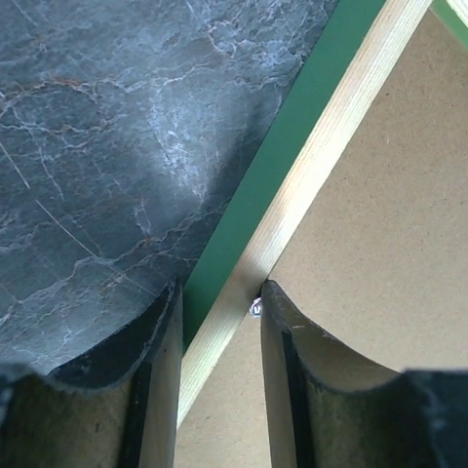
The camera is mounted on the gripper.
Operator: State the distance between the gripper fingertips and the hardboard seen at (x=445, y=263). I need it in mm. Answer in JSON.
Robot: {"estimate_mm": 118}
